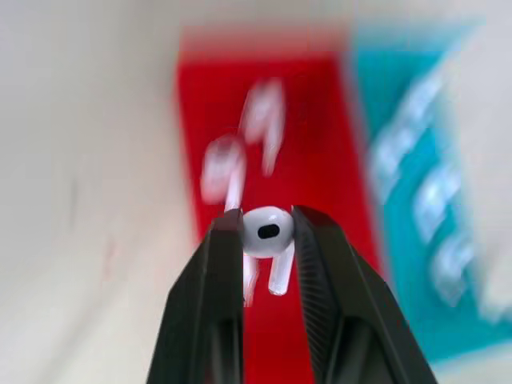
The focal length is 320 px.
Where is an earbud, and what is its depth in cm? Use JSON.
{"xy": [262, 123], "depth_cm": 16.6}
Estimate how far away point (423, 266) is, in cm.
17.0
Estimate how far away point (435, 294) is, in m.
0.17
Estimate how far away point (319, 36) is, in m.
0.18
